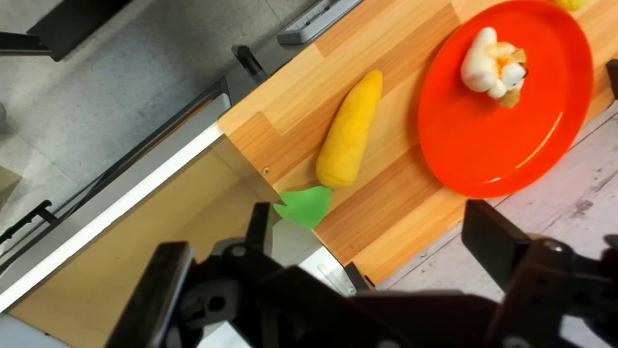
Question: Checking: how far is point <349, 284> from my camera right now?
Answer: ~386mm

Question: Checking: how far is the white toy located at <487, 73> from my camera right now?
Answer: ~279mm

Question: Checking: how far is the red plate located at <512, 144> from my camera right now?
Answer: ~361mm

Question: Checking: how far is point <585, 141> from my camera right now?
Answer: ~370mm

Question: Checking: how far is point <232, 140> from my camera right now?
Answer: ~316mm

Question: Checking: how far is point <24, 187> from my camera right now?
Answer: ~854mm

